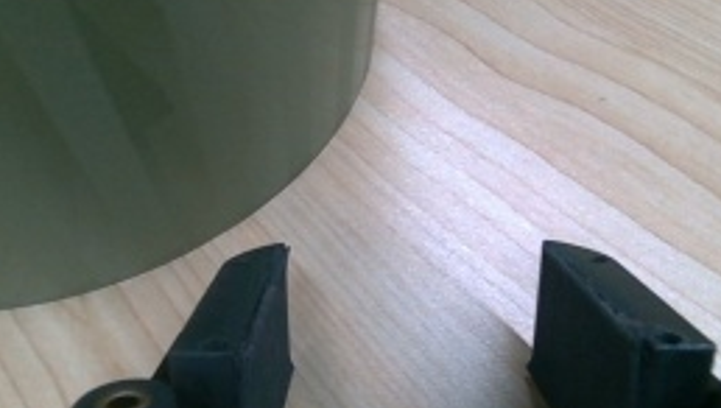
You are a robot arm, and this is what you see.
As for point [6, 132] and point [171, 213], the farther away is point [171, 213].
From point [303, 370] to point [68, 353] it is 0.043 meters.
The estimated distance from point [652, 197] to point [216, 157] is 0.089 meters.
From where the picture was taken, point [303, 370] is about 0.106 meters away.
Point [448, 359] sits 0.107 meters from the camera.
Comparing point [652, 197] with point [216, 157], the nearer to the camera is point [216, 157].
From the viewpoint of this photo, point [68, 353] is 0.109 meters away.
The 3D distance between point [6, 132] and point [171, 213] comes to 0.033 meters.
